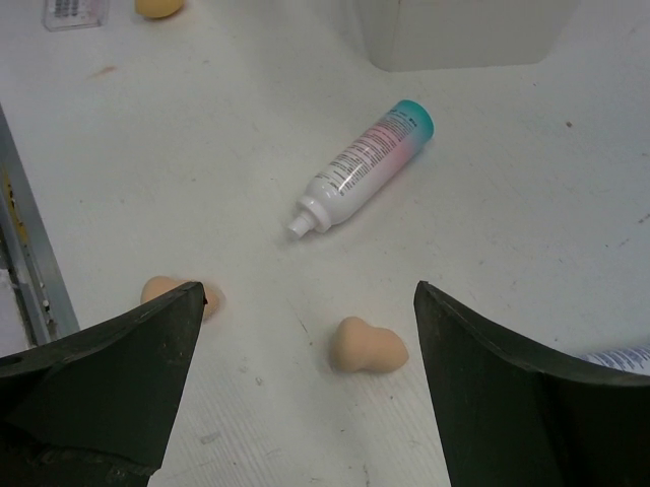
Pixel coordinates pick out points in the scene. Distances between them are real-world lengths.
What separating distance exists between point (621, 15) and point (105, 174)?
22.73 inches

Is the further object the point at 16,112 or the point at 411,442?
the point at 16,112

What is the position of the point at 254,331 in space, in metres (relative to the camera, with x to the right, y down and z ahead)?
(-0.056, 0.065, 0.315)

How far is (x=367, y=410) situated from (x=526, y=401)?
0.242m

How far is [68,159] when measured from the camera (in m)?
0.374

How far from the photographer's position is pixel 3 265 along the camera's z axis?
1.091 ft

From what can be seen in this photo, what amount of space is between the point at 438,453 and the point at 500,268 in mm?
155

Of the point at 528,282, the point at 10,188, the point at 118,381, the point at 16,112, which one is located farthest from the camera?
the point at 16,112

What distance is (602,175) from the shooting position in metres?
0.369

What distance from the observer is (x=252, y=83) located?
40.7 centimetres

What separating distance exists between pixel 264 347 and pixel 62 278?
182mm

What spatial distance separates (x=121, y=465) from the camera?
3.63 inches

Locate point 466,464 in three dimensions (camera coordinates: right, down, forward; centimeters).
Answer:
(3.5, 5.4, 9.8)

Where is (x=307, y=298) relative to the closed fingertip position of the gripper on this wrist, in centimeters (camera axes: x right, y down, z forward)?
(-0.8, 2.4, 17.5)

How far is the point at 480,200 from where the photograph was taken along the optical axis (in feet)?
1.174

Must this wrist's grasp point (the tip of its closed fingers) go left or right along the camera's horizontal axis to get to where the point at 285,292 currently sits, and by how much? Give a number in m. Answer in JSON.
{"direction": "left", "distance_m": 0.026}

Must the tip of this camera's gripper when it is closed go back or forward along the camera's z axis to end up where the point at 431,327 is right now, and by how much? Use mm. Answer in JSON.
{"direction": "back", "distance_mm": 20}

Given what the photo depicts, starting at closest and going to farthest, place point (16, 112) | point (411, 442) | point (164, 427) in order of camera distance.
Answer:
point (164, 427) < point (411, 442) < point (16, 112)

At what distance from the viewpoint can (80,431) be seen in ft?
0.252

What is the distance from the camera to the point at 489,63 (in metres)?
0.413

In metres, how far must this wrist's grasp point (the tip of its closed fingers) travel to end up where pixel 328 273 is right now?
0.183

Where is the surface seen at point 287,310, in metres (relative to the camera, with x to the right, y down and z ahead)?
(-0.030, 0.049, 0.320)

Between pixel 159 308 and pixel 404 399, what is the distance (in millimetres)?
231

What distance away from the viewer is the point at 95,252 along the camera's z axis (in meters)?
0.339

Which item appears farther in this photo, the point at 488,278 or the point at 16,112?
the point at 16,112

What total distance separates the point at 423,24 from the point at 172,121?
0.254 meters

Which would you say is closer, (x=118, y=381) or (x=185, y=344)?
(x=118, y=381)
